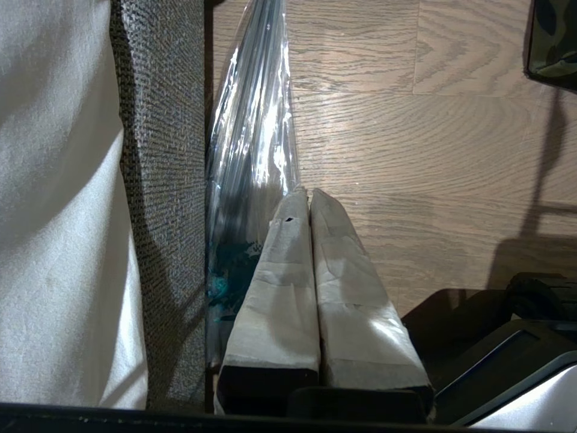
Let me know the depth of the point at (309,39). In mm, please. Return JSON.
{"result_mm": 509}
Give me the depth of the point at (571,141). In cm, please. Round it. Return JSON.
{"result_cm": 53}
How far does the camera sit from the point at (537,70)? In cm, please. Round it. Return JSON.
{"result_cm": 50}
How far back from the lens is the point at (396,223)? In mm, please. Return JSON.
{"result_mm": 544}
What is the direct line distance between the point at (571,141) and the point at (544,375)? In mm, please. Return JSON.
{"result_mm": 359}
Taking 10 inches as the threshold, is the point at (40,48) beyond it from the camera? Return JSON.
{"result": false}
